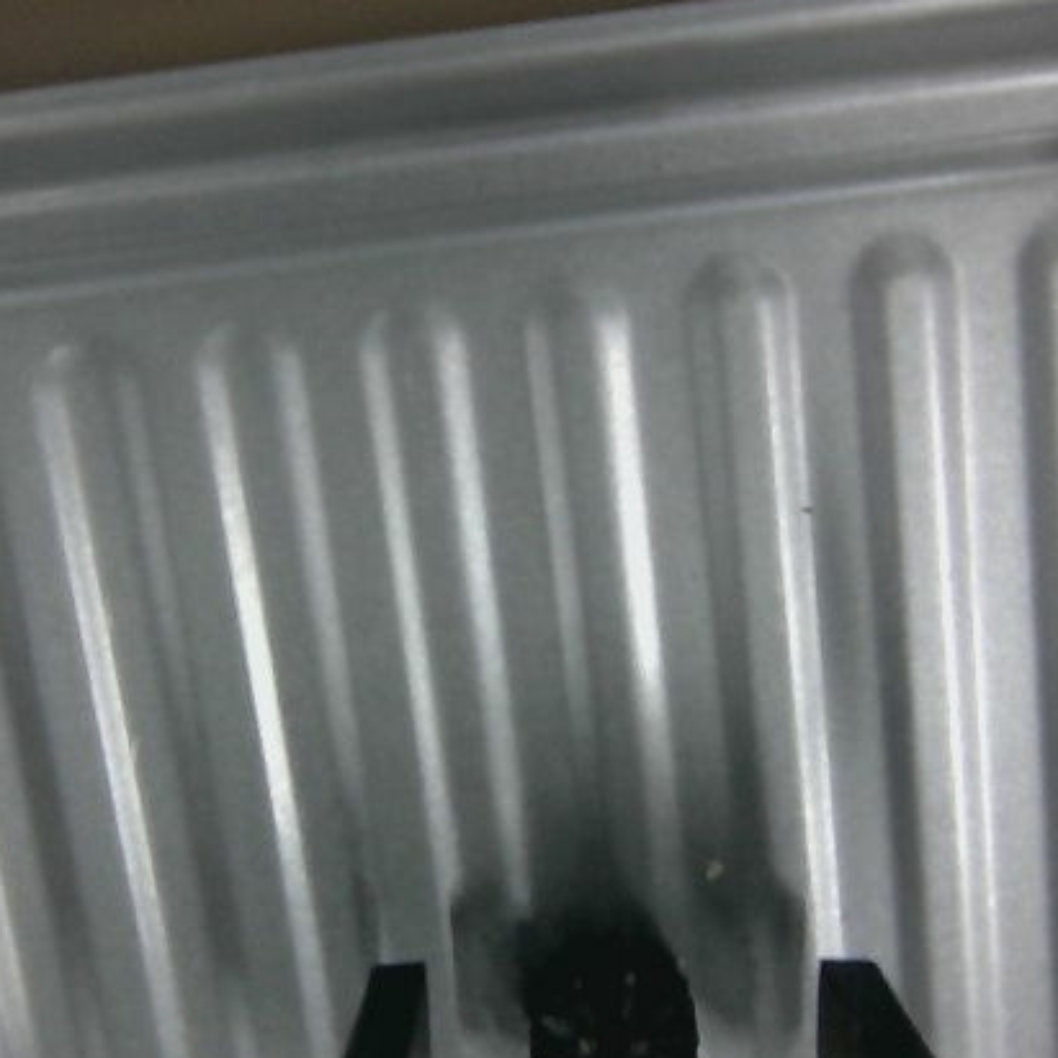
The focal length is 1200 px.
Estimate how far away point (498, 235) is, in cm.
14.5
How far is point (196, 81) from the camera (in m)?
0.13
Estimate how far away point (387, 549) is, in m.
0.15
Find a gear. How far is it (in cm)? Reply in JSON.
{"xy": [611, 1002], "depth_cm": 15.1}
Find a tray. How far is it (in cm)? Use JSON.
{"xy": [325, 513], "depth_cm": 15.1}
